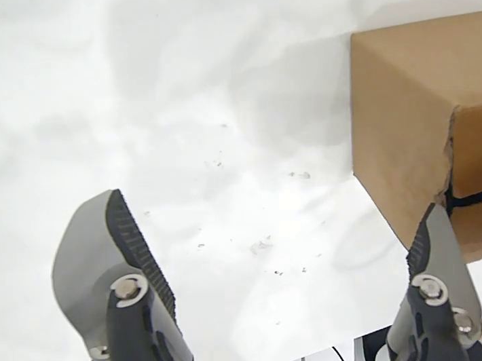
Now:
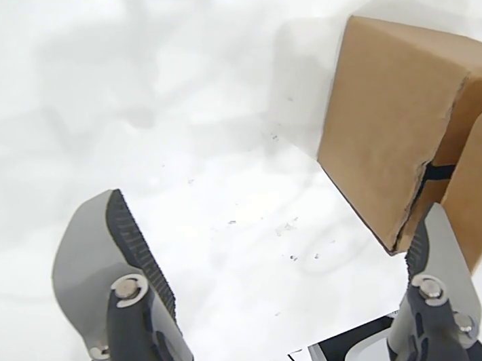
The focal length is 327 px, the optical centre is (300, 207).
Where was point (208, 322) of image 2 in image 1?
[207, 330]
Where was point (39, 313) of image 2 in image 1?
[50, 326]
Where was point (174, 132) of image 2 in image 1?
[114, 170]
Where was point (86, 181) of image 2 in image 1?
[50, 220]
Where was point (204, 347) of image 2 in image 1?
[210, 350]
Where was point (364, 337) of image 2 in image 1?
hidden
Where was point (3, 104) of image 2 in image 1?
out of view
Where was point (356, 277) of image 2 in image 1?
[355, 285]
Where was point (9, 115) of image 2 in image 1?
out of view
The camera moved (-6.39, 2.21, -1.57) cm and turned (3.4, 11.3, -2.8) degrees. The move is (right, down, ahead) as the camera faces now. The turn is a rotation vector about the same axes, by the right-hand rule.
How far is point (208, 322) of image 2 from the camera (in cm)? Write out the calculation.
In image 1: (207, 330)
Lens distortion: small
Without the rotation = (207, 330) rotated by (-3.4, -11.3, 2.8) degrees = (121, 357)
Parallax in x = 121 - 208 = -87 px
Pixels from centre = 121 - 300 = -179 px
Depth = (focal length · move right - pixels from centre · move ahead) / parallax = (327 · (-6.39) - (-179) · (-1.57)) / (-87) = (-2089.53 - 281.03) / (-87) = -2370.56 / (-87) = 27.2 cm
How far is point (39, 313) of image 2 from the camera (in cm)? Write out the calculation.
In image 1: (50, 326)
Lens distortion: too large to triangulate
Estimated depth ≈ 20.4 cm
